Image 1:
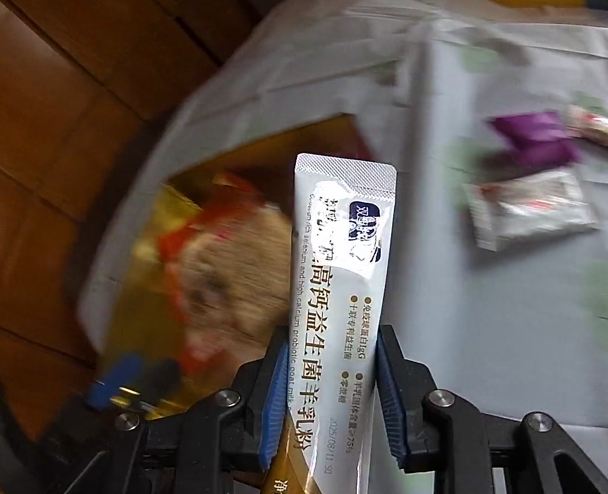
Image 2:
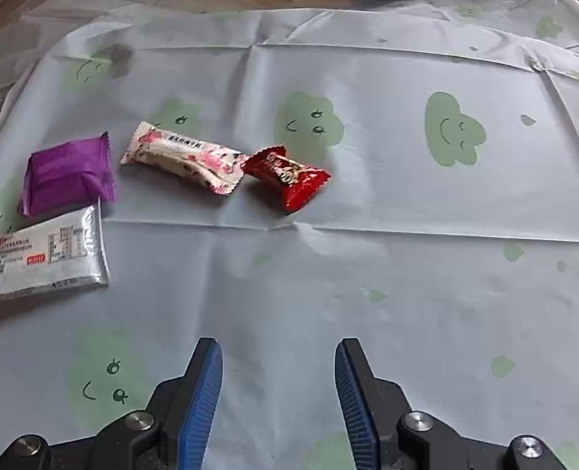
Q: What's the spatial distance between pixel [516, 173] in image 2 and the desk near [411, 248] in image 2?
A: 97 millimeters.
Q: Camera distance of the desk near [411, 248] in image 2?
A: 191 millimeters.
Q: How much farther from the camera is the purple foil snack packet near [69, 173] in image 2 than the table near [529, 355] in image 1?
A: 52 millimeters.
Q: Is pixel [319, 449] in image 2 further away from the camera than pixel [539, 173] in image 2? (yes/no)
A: No.
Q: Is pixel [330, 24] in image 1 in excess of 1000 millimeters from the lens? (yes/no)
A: No.
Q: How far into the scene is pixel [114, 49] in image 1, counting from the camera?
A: 807 millimeters.
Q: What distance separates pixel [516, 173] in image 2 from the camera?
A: 212 millimeters.
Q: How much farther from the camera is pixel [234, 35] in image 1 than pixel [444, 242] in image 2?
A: 969 millimeters.
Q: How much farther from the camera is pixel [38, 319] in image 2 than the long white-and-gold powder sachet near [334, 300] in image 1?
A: 69 millimeters.
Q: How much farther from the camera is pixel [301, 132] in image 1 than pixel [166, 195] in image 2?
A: 60 millimeters.
